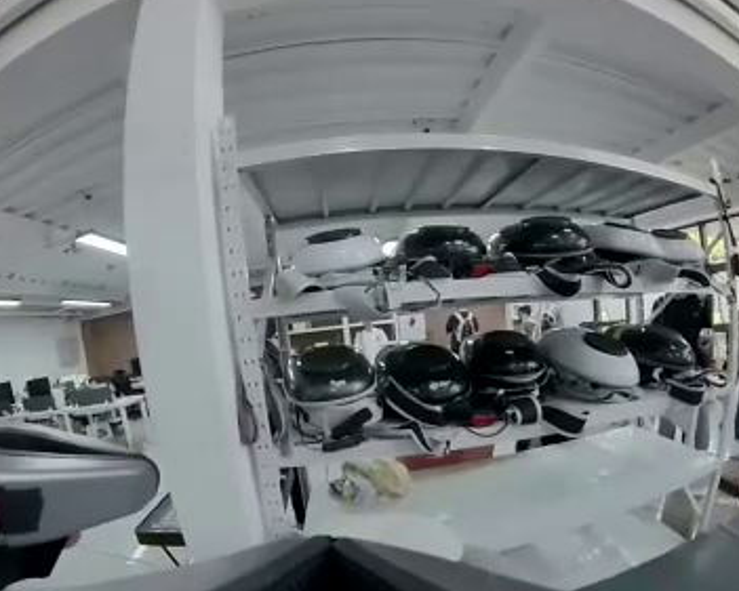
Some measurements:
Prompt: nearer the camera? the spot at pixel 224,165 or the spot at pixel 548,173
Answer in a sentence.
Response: I'd say the spot at pixel 224,165.

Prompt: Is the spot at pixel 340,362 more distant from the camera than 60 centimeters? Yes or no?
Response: yes

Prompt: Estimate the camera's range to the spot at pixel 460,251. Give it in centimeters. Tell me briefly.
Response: Approximately 95.3 centimeters.

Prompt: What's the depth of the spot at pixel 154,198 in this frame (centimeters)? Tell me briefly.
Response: 69.6 centimeters.

